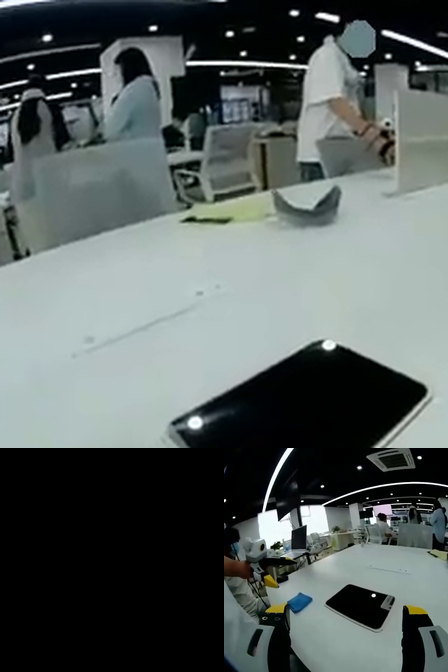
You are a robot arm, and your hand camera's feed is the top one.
Looking through the camera, the white table at [444, 320] is about 464 millimeters away.
Pixel [354, 313] appears at a camera distance of 517 millimeters.
In camera coordinates, pixel [121, 350] has a depth of 498 millimeters.
The camera is separated from pixel [82, 65] by 6031 millimeters.
Between pixel [110, 244] and the white table at [444, 320], the distance is 810 millimeters.
